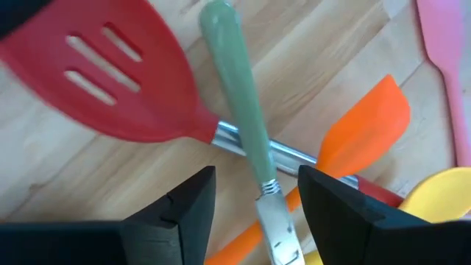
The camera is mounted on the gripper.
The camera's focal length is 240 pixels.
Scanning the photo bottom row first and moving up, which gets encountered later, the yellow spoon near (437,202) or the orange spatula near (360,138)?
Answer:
the orange spatula
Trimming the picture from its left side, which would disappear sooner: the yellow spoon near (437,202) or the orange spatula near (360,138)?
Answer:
the orange spatula
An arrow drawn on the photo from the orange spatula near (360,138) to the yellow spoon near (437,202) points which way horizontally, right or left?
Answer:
right
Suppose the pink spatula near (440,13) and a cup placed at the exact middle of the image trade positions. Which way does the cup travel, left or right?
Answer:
right
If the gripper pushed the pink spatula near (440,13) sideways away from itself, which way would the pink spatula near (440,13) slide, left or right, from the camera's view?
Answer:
right
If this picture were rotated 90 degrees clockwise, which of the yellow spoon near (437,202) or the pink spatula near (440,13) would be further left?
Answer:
the yellow spoon
